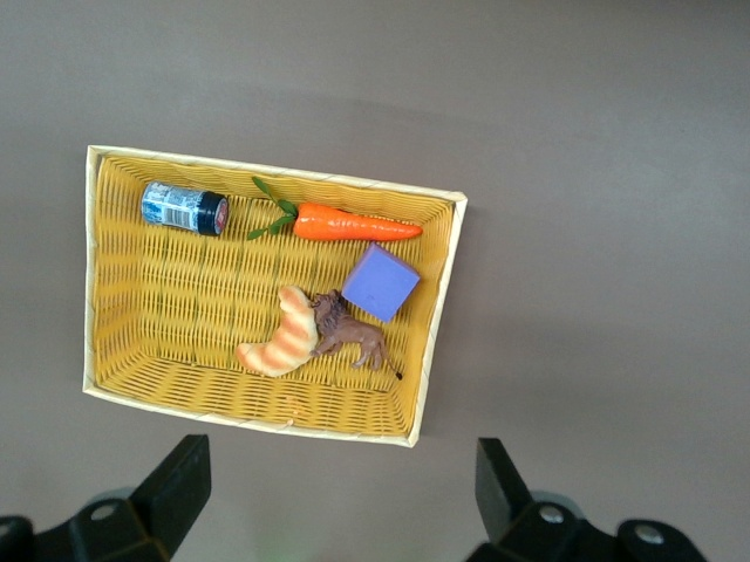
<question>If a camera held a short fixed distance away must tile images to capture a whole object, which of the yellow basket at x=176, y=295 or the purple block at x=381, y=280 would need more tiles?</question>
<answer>The yellow basket</answer>
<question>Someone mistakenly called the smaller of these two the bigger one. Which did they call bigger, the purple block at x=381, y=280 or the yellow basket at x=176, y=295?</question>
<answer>The purple block</answer>
